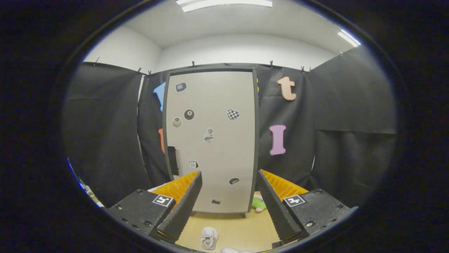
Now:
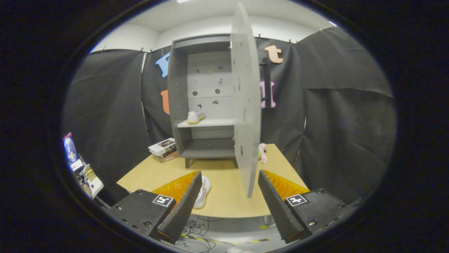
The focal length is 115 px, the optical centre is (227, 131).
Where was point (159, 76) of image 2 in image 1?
[157, 109]
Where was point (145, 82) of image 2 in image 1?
[140, 114]
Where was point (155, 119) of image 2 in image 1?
[151, 156]
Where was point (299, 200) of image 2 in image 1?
on the gripper
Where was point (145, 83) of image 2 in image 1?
[140, 116]
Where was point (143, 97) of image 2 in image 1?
[139, 131]
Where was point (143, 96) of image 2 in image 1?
[138, 130]
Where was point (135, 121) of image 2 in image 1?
[131, 155]
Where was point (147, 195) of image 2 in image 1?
on the gripper
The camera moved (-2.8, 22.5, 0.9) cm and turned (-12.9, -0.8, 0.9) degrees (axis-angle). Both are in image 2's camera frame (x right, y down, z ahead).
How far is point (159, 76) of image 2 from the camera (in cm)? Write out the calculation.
Match in image 1: (157, 109)
Lens distortion: too large to triangulate
Depth ≈ 96.6 cm
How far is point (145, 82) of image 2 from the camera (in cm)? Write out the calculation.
Match in image 1: (140, 114)
Lens distortion: too large to triangulate
Depth ≈ 95.6 cm
